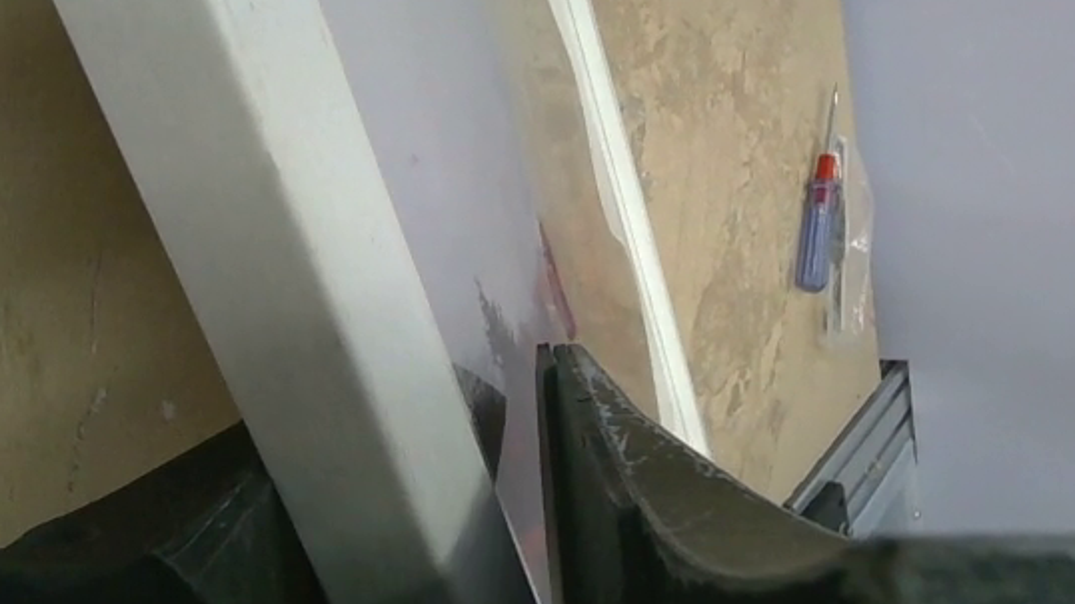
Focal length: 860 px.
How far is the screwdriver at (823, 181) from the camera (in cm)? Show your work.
Actual span: about 15.6 cm
Edges: (810, 290), (835, 86)
Span in the image = sqrt((835 - 810)^2 + (290 - 86)^2) = 206 px
Depth = focal length * actual span / span in the image = 860 * 15.6 / 206 = 65.1 cm
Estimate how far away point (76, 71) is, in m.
0.23
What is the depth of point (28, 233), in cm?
21.9
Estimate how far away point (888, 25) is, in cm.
71.3
